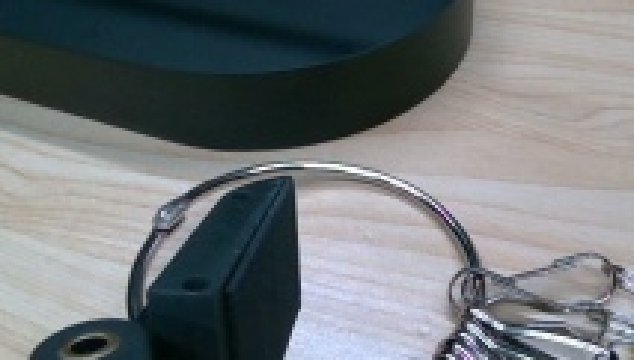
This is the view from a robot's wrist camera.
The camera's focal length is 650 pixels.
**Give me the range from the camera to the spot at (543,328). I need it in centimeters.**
14.7 centimeters

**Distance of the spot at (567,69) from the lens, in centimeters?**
22.5 centimeters

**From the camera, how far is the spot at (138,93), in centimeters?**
20.8 centimeters

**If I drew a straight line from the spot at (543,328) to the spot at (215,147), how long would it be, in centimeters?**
11.6 centimeters

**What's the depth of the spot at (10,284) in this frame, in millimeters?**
184 millimeters

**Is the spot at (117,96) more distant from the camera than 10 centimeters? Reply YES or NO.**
YES

